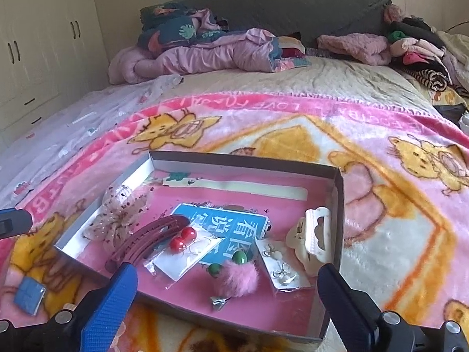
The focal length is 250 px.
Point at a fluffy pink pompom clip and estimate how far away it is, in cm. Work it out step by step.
Position in the image: (237, 280)
Edges: (216, 278), (258, 278)
Span in pixels = 258 − 216 = 42 px
Physical span ≈ 3.6 cm
Distance from the camera = focal length × physical span ÷ span in pixels = 250 × 3.6 ÷ 42 = 21.4 cm
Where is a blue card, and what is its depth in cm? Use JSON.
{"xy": [239, 229], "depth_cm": 28.1}
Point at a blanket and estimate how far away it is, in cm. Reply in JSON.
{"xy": [438, 233], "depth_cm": 22.5}
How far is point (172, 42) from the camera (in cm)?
118.8
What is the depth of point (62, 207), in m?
0.373
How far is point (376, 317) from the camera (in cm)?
6.6
